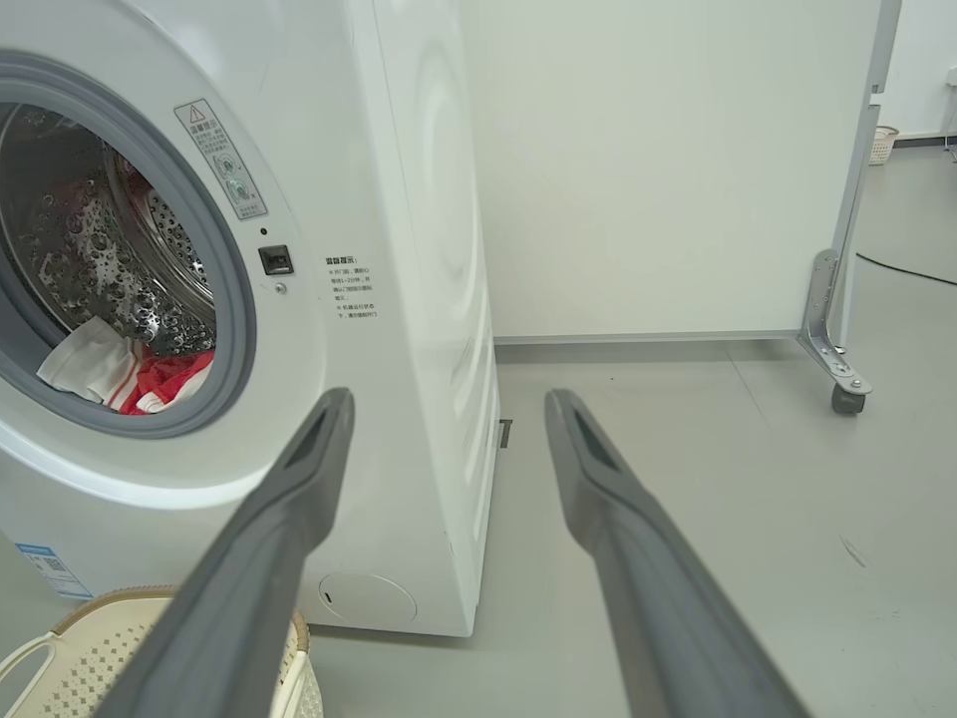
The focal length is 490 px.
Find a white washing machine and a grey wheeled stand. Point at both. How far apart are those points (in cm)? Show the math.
White washing machine: at (223, 138), depth ≈ 30.0 cm
Grey wheeled stand: at (852, 387), depth ≈ 72.8 cm
Gap across the image ≈ 79.9 cm
Depth gap = 72.8 - 30.0 = 42.8 cm
Straight-line distance = √(gap across the image² + depth gap²) = √(79.9² + 42.8²) = 90.6 cm
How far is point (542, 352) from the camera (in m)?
1.06
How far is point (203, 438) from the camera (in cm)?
44.2
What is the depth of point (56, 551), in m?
0.56
